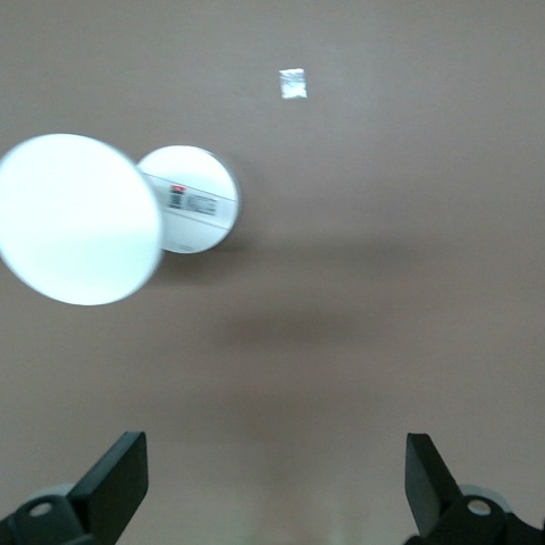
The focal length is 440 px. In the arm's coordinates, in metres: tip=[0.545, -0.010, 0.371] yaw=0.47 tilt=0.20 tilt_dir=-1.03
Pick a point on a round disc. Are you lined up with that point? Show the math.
Round disc: at (76, 226)
Where the gripper would land: (291, 237)
Offset right in the image ≈ -0.141 m
Offset up in the image ≈ 0.057 m
Image right, in the arm's axes = (cos(yaw), sin(yaw)) = (cos(0.47), sin(0.47)) = (0.892, 0.453)
Image up, in the arm's axes = (-sin(yaw), cos(yaw)) = (-0.453, 0.892)
Move = offset right × image right + offset up × image up = -0.141 × (0.892, 0.453) + 0.057 × (-0.453, 0.892) = (-0.152, -0.013) m
Goal = tip + move = (0.545, -0.010) + (-0.152, -0.013) = (0.393, -0.023) m
Distance to move = √((-0.152)² + (-0.013)²) = 0.153 m
Lined up (within 0.02 m)? 0.153 ≥ 0.02, so no
